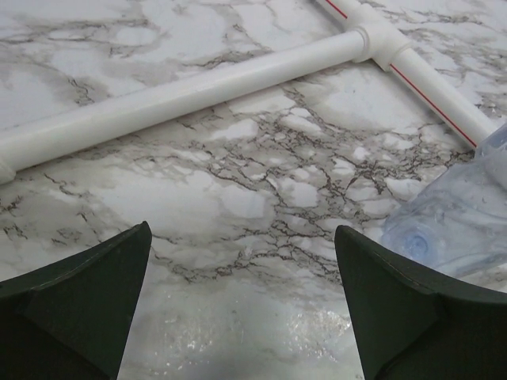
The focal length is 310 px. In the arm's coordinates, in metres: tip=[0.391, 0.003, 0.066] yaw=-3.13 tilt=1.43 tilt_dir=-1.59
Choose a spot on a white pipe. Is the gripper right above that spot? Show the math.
White pipe: at (30, 144)
Going straight down, the gripper lands at: (230, 267)
Offset right in the image: about -0.125 m
Offset up in the image: about 0.061 m
Image right, in the arm's axes = (cos(yaw), sin(yaw)) = (cos(-3.13), sin(-3.13)) = (-1.000, -0.012)
Image up, in the arm's axes = (-sin(yaw), cos(yaw)) = (0.012, -1.000)
Move = offset right * image right + offset up * image up = -0.125 * (-1.000, -0.012) + 0.061 * (0.012, -1.000) = (0.126, -0.059) m
Goal = tip + move = (0.391, 0.003) + (0.126, -0.059) = (0.517, -0.056) m
Distance to move = sqrt(0.126^2 + (-0.059)^2) = 0.139 m
Lined up (within 0.02 m)? 0.139 >= 0.02, so no
